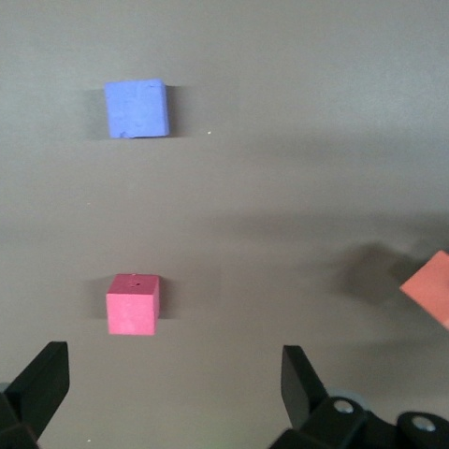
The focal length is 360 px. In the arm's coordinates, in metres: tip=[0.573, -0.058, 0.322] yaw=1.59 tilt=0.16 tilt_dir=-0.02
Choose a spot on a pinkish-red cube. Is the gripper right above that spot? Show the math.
Pinkish-red cube: pixel (132, 296)
Going straight down, the gripper lands at: (191, 213)
Error right in the picture ≈ -0.076 m
Error up in the picture ≈ -0.095 m
Picture right, in the arm's axes = (cos(yaw), sin(yaw)) = (cos(1.59), sin(1.59)) = (-0.019, 1.000)
Picture up, in the arm's axes = (-sin(yaw), cos(yaw)) = (-1.000, -0.019)
Move = error right × picture right + error up × picture up = -0.076 × (-0.019, 1.000) + (-0.095) × (-1.000, -0.019) = (0.096, -0.074) m
Goal = tip + move = (0.573, -0.058) + (0.096, -0.074) = (0.669, -0.132) m
Length of the move = √(0.096² + (-0.074)²) = 0.121 m
Lined up (within 0.02 m)? 0.121 ≥ 0.02, so no
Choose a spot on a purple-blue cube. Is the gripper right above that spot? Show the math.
Purple-blue cube: pixel (136, 103)
Going straight down, the gripper lands at: (191, 213)
Error right in the picture ≈ -0.054 m
Error up in the picture ≈ 0.136 m
Picture right, in the arm's axes = (cos(yaw), sin(yaw)) = (cos(1.59), sin(1.59)) = (-0.019, 1.000)
Picture up, in the arm's axes = (-sin(yaw), cos(yaw)) = (-1.000, -0.019)
Move = error right × picture right + error up × picture up = -0.054 × (-0.019, 1.000) + 0.136 × (-1.000, -0.019) = (-0.135, -0.057) m
Goal = tip + move = (0.573, -0.058) + (-0.135, -0.057) = (0.438, -0.115) m
Length of the move = √((-0.135)² + (-0.057)²) = 0.147 m
Lined up (within 0.02 m)? 0.147 ≥ 0.02, so no
